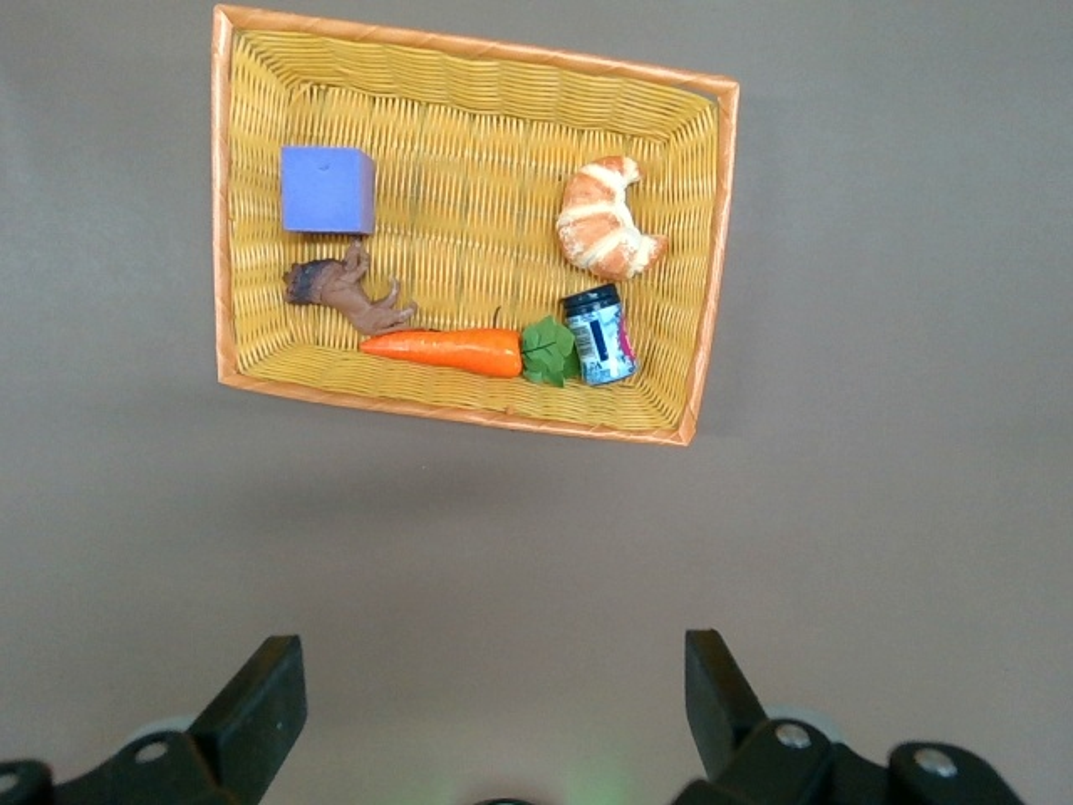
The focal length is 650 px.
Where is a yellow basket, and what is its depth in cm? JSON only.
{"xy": [475, 126], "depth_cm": 54.2}
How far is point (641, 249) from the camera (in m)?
0.528
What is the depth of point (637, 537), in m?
0.610
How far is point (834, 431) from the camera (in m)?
0.594
